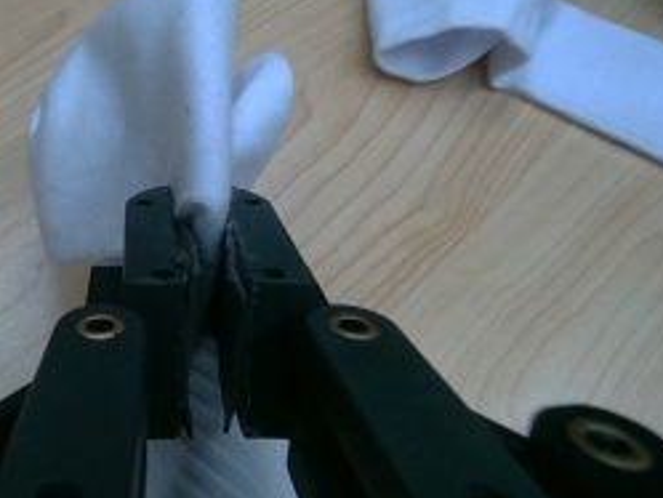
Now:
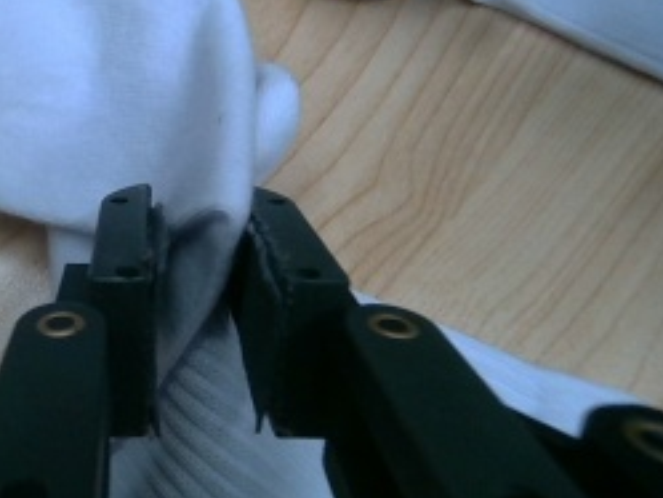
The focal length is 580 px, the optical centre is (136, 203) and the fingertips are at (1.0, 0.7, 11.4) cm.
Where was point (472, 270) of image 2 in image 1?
[487, 264]
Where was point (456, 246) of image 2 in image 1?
[476, 249]
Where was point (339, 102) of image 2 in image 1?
[397, 152]
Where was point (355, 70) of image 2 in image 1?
[408, 132]
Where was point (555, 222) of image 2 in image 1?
[547, 237]
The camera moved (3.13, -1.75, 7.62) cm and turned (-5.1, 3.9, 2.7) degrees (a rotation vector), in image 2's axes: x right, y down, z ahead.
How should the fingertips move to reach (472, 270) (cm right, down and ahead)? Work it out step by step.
Same point in image 1: (487, 264)
Lens distortion: small
With the camera's turn undone = (487, 264) rotated by (5.1, -3.9, -2.7) degrees = (435, 196)
Disparity in y = 196 - 270 = -74 px
Pixels from centre = 196 - 203 = -7 px
Depth = (focal length * move down - pixels from centre * move ahead) / disparity = (580 * (-1.75) - (-7) * 7.62) / (-74) = (-1015 - (-53.34)) / (-74) = -961.66 / (-74) = 13.0 cm
Right of the camera = (x - centre x) * depth / focal length = (472 - 136) * 13.0 / 580 = 7.5 cm
Down from the camera = (y - centre y) * depth / focal length = (270 - 203) * 13.0 / 580 = 1.5 cm
Offset = (right, down, depth) - fingertips = (7.5, 1.5, 13.0) - (1.0, 0.7, 11.4) = (6.5, 0.8, 1.6) cm
If I closed now, would that point be between the fingertips? no
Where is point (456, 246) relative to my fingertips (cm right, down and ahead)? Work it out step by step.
Same point in image 1: (476, 249)
Lens distortion: small
With the camera's turn undone = (476, 249) rotated by (5.1, -3.9, -2.7) degrees = (425, 182)
Disparity in y = 182 - 246 = -64 px
Pixels from centre = 182 - 203 = -21 px
Depth = (focal length * move down - pixels from centre * move ahead) / disparity = (580 * (-1.75) - (-21) * 7.62) / (-64) = (-1015 - (-160.02)) / (-64) = -854.98 / (-64) = 13.4 cm
Right of the camera = (x - centre x) * depth / focal length = (456 - 136) * 13.4 / 580 = 7.4 cm
Down from the camera = (y - centre y) * depth / focal length = (246 - 203) * 13.4 / 580 = 1.0 cm
Offset = (right, down, depth) - fingertips = (7.4, 1.0, 13.4) - (1.0, 0.7, 11.4) = (6.4, 0.3, 2.0) cm
If I closed now, would that point be between the fingertips? no
